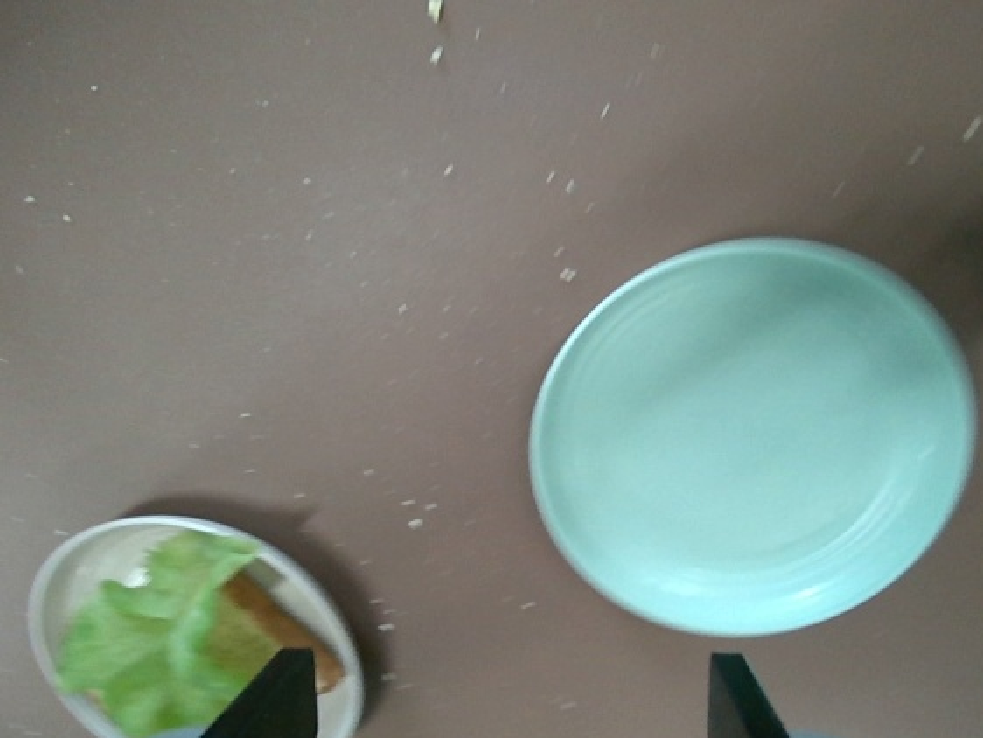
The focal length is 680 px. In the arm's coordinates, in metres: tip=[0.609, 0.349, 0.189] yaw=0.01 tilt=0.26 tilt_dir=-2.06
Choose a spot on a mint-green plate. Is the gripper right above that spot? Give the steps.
Mint-green plate: at (752, 438)
Spot straight below the gripper: (583, 421)
Gap right in the image: about 0.084 m
Gap up in the image: about -0.009 m
Image right, in the arm's axes = (cos(yaw), sin(yaw)) = (cos(0.01), sin(0.01)) = (1.000, 0.010)
Image up, in the arm's axes = (-sin(yaw), cos(yaw)) = (-0.010, 1.000)
Move = gap right * image right + gap up * image up = 0.084 * (1.000, 0.010) + (-0.009) * (-0.010, 1.000) = (0.084, -0.008) m
Target = tip + move = (0.609, 0.349) + (0.084, -0.008) = (0.693, 0.341) m
Length of the move = sqrt(0.084^2 + (-0.008)^2) = 0.084 m
Lined up (within 0.02 m)? 0.084 >= 0.02, so no
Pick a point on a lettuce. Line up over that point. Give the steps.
Lettuce: at (161, 651)
Spot straight below the gripper: (583, 421)
Gap right in the image: about -0.249 m
Gap up in the image: about -0.148 m
Image right, in the arm's axes = (cos(yaw), sin(yaw)) = (cos(0.01), sin(0.01)) = (1.000, 0.010)
Image up, in the arm's axes = (-sin(yaw), cos(yaw)) = (-0.010, 1.000)
Move = gap right * image right + gap up * image up = -0.249 * (1.000, 0.010) + (-0.148) * (-0.010, 1.000) = (-0.248, -0.150) m
Target = tip + move = (0.609, 0.349) + (-0.248, -0.150) = (0.361, 0.199) m
Length of the move = sqrt((-0.248)^2 + (-0.150)^2) = 0.290 m
Lined up already (within 0.02 m)? 0.290 >= 0.02, so no
